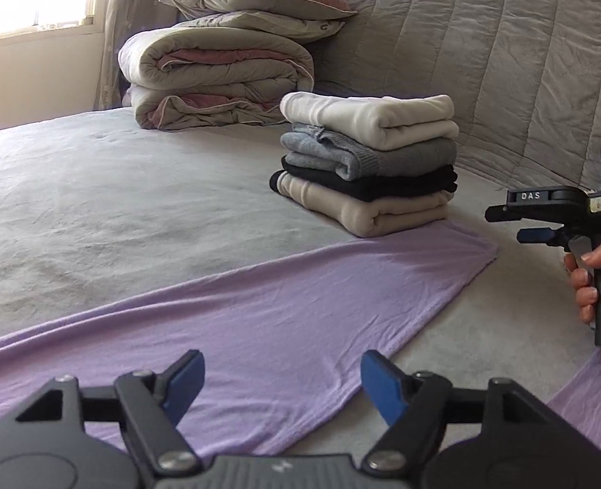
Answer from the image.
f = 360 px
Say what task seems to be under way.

Someone seems to be folding clothes and stacking them on the bed using hand-held grippers.

how far the spot at x=208, y=413 from the point at x=287, y=298
I need it in inches.

4.7

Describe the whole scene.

A purple cloth is spread over a grey bed or couch, with a neat stack of folded knitwear in white, grey, black and cream behind it. Folded bedding and pillows are piled further back, near a window and a grey quilted surface. A gripper with blue pads is in the foreground, and a hand holds another dark device at the right.

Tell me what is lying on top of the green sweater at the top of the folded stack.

The item at the top of the folded stack is off-white rather than green, and nothing is lying on it.

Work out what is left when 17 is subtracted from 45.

Subtracting 17 from 45 leaves 28.

